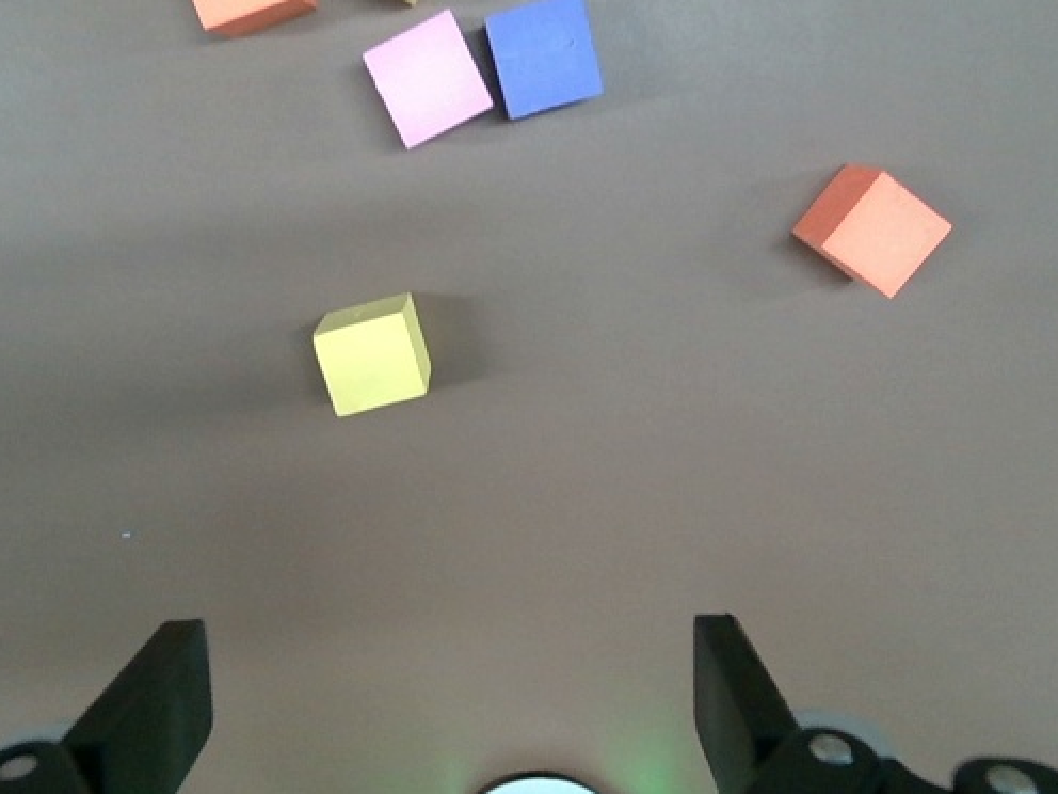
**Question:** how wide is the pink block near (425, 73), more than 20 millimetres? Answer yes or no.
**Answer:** Yes

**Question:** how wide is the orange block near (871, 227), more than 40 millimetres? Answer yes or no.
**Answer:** Yes

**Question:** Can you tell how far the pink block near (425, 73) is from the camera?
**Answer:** About 49.1 centimetres.

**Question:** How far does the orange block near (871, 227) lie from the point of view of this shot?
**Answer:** I'd estimate 52.5 centimetres.

